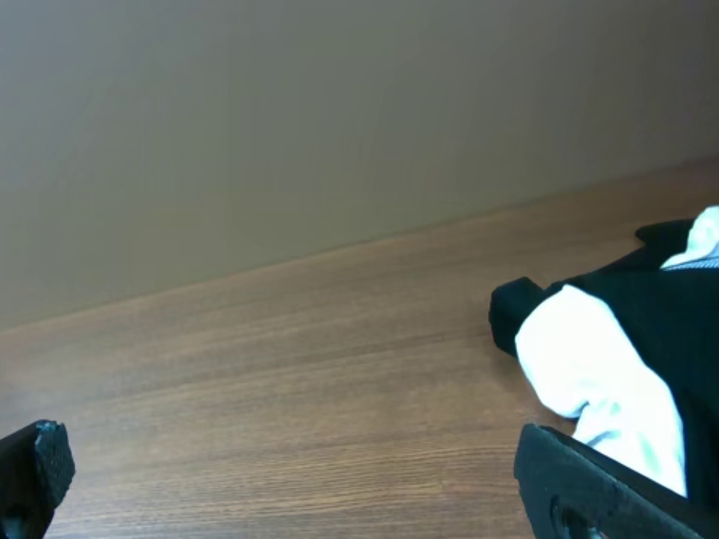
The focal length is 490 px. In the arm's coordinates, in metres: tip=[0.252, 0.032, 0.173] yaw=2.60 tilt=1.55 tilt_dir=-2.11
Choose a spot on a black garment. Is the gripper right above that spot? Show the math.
Black garment: at (695, 315)
Going straight down, the gripper lands: below the picture
Offset right in the picture ≈ 0.225 m
Offset up in the picture ≈ 0.206 m
Picture right, in the arm's axes = (cos(yaw), sin(yaw)) = (cos(2.60), sin(2.60)) = (-0.857, 0.516)
Picture up, in the arm's axes = (-sin(yaw), cos(yaw)) = (-0.516, -0.857)
Move = offset right × picture right + offset up × picture up = 0.225 × (-0.857, 0.516) + 0.206 × (-0.516, -0.857) = (-0.299, -0.060) m
Target = tip + move = (0.252, 0.032) + (-0.299, -0.060) = (-0.047, -0.028) m
Length of the move = √((-0.299)² + (-0.060)²) = 0.305 m
Lined up (within 0.02 m)? 0.305 ≥ 0.02, so no
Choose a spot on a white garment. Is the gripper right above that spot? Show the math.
White garment: at (595, 384)
Going straight down, the gripper lands: below the picture
Offset right in the picture ≈ 0.135 m
Offset up in the picture ≈ 0.156 m
Picture right, in the arm's axes = (cos(yaw), sin(yaw)) = (cos(2.60), sin(2.60)) = (-0.857, 0.516)
Picture up, in the arm's axes = (-sin(yaw), cos(yaw)) = (-0.516, -0.857)
Move = offset right × picture right + offset up × picture up = 0.135 × (-0.857, 0.516) + 0.156 × (-0.516, -0.857) = (-0.196, -0.064) m
Target = tip + move = (0.252, 0.032) + (-0.196, -0.064) = (0.056, -0.032) m
Length of the move = √((-0.196)² + (-0.064)²) = 0.206 m
Lined up (within 0.02 m)? 0.206 ≥ 0.02, so no
